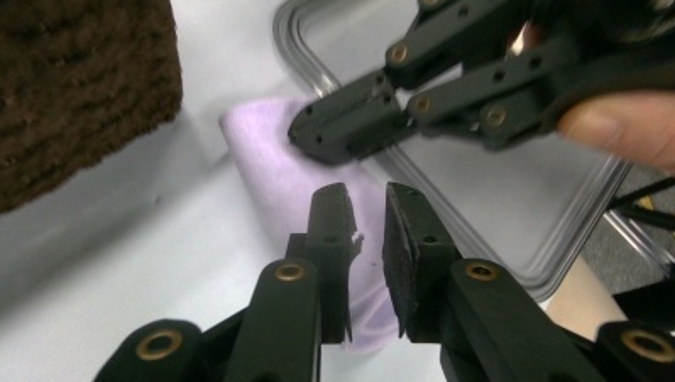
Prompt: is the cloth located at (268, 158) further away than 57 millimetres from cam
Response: Yes.

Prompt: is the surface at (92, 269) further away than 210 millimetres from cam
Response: No.

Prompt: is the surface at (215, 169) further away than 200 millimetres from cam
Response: No.

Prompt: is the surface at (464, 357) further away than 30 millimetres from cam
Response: Yes.

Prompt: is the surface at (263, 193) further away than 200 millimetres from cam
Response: No.

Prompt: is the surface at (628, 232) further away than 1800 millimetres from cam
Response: No.

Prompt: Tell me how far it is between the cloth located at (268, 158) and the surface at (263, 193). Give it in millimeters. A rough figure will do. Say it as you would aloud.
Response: Thirteen millimetres.

